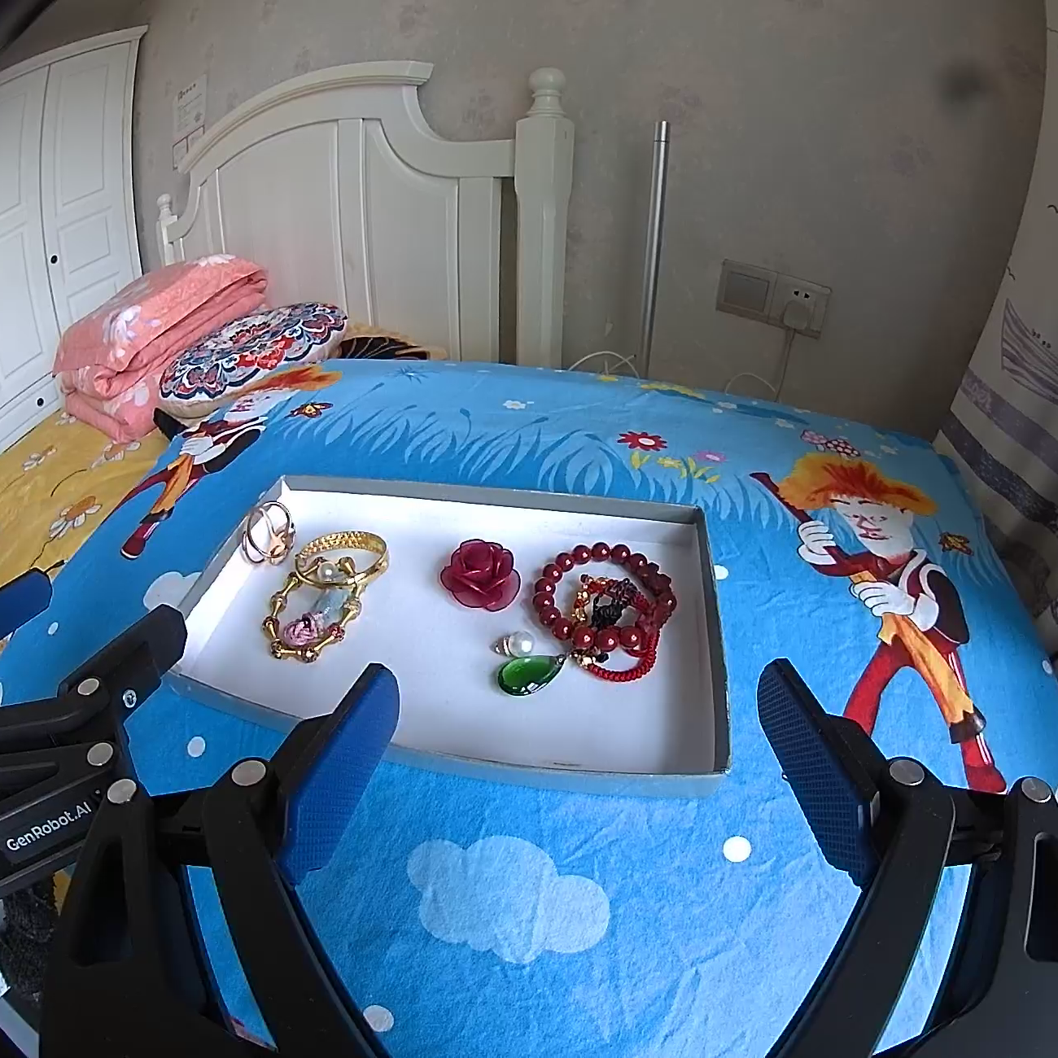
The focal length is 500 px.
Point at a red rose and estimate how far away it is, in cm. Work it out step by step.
Location: (479, 573)
Opposite edges: (443, 568), (520, 581)
Span in pixels = sqrt((520 - 443)^2 + (581 - 568)^2) = 78 px
True span ≈ 4.4 cm
Depth = focal length * true span / span in pixels = 500 * 4.4 / 78 = 28.2 cm
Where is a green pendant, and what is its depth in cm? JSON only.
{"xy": [527, 673], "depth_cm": 23.9}
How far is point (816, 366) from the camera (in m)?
0.72
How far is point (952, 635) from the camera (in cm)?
27.1
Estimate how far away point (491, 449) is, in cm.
40.4
